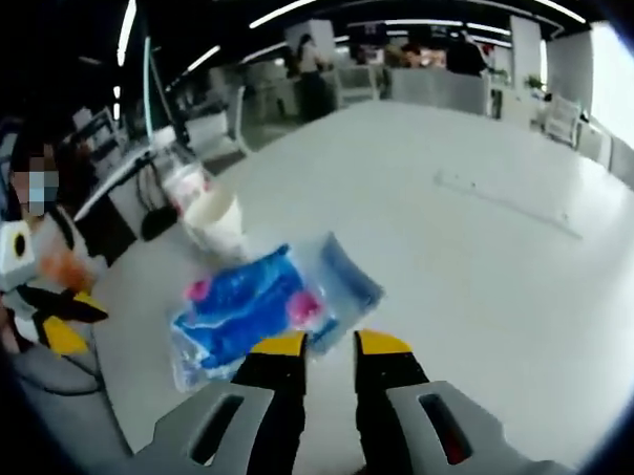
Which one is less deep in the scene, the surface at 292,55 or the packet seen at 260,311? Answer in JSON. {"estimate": "packet seen at 260,311"}
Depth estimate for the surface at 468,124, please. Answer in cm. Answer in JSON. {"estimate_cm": 50.6}
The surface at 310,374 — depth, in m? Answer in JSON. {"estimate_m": 0.156}
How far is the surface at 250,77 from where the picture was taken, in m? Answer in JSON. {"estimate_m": 3.172}
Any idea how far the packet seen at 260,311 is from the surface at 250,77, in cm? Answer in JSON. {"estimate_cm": 440.0}
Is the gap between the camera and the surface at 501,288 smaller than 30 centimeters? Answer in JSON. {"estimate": true}
